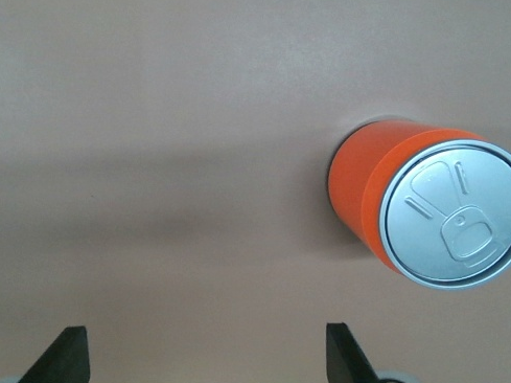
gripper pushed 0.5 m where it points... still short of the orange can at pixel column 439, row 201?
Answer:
No
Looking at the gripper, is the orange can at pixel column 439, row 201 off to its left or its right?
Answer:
That's right.
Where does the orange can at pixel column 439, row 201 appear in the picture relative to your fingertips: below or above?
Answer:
In the picture, the orange can at pixel column 439, row 201 is above the fingertips.
